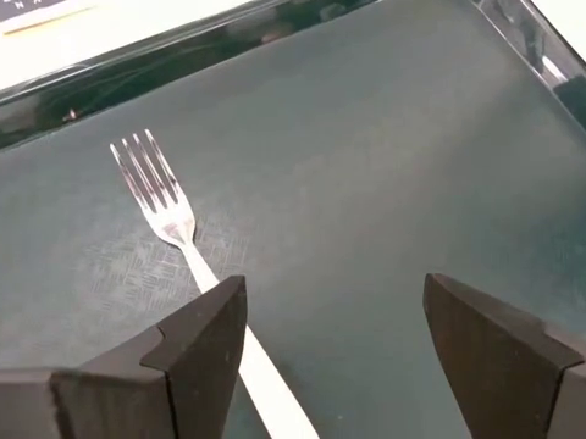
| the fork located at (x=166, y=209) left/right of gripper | left |
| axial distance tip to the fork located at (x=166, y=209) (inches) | 4.6 |
